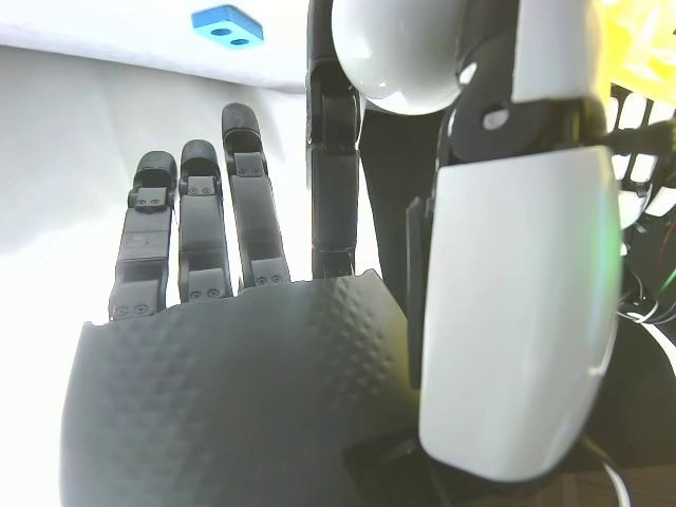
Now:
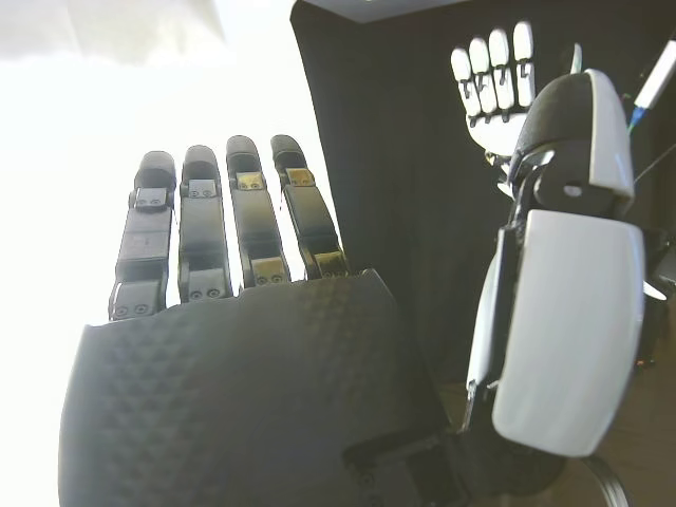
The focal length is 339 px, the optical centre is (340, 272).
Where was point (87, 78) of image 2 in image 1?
[116, 241]
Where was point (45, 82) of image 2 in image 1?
[67, 257]
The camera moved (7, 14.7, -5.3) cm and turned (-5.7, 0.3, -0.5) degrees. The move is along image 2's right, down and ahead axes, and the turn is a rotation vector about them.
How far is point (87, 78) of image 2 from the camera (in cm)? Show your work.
Same point in image 1: (116, 241)
Lens distortion: too large to triangulate
Estimated depth: about 33.3 cm
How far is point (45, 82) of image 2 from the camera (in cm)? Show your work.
Same point in image 1: (67, 257)
Lens distortion: too large to triangulate
Estimated depth: about 30.7 cm
